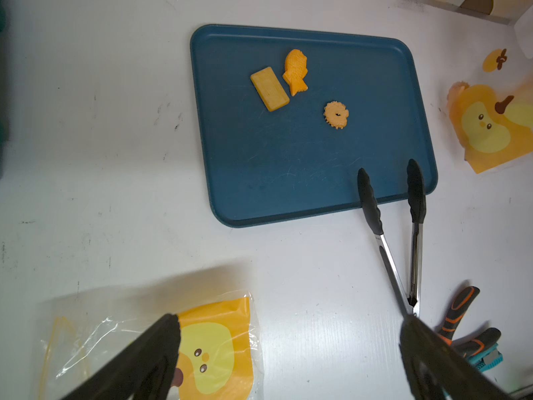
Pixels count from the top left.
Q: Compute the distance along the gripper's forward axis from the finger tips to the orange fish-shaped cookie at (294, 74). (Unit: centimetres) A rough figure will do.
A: 31 cm.
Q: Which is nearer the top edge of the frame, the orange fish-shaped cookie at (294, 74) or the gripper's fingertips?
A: The orange fish-shaped cookie at (294, 74).
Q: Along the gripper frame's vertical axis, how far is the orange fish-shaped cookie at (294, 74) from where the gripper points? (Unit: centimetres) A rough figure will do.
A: Up by 9 cm.
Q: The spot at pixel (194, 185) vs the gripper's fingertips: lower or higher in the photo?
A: Higher.
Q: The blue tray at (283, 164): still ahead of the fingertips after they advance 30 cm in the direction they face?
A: No
